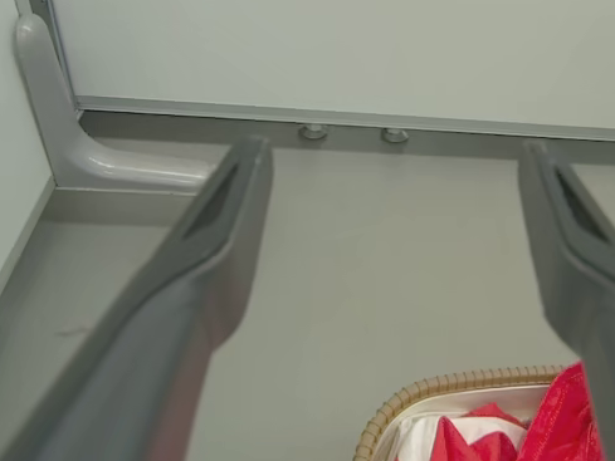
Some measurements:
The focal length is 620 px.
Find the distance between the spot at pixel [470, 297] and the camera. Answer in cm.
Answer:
66.5
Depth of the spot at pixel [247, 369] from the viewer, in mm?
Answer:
606
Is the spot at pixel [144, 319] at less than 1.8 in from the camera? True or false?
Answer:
False
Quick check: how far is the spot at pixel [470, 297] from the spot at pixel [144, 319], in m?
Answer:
0.624
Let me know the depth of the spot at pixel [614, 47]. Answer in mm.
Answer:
656
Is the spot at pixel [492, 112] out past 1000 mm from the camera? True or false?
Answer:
False
